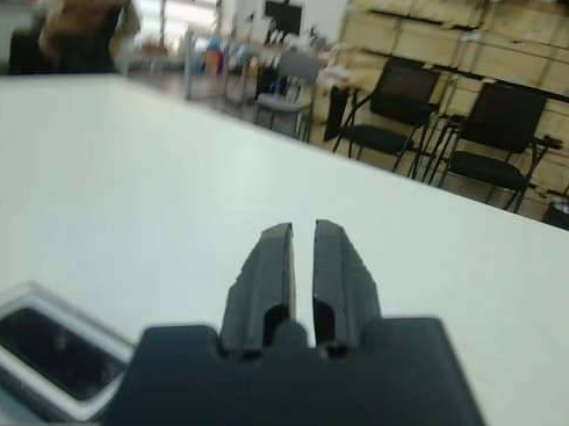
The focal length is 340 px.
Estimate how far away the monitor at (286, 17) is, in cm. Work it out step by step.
Real size ≈ 38.5 cm
Edges: (265, 14), (301, 20)
Apparent size = √((301 - 265)² + (20 - 14)²) = 36 px
Depth = focal length · real size / apparent size = 340 · 38.5 / 36 = 363.6 cm
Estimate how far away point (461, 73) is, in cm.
234.1
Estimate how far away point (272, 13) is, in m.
3.681
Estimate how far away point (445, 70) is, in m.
2.409
